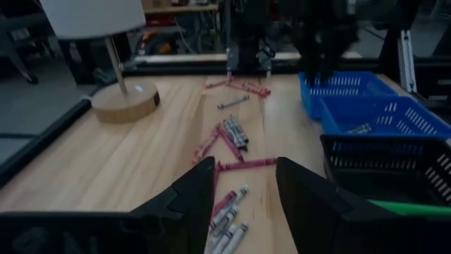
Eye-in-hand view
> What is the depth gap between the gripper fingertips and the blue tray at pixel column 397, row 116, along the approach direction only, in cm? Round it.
28 centimetres.
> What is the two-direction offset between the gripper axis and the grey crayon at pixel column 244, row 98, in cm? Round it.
Aligning the claw with the grey crayon at pixel column 244, row 98 in the gripper frame takes 3 centimetres to the right and 6 centimetres down.
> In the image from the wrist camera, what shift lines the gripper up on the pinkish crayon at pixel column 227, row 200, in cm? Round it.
1 centimetre to the left and 13 centimetres down should do it.
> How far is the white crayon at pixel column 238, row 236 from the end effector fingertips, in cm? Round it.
17 centimetres from the fingertips.
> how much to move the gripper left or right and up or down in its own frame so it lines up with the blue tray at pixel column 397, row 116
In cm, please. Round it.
To center the blue tray at pixel column 397, row 116 on the tool axis, the gripper moves 28 centimetres to the right and 6 centimetres down.
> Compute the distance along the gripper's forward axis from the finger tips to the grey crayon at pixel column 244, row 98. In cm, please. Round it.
41 centimetres from the fingertips.
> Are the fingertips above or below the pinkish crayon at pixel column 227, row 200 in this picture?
In the picture, the fingertips are above the pinkish crayon at pixel column 227, row 200.
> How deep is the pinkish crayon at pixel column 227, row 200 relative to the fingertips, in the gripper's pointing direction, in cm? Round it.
Around 15 centimetres to go.
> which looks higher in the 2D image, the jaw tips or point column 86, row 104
In the 2D image, point column 86, row 104 appears higher than the jaw tips.
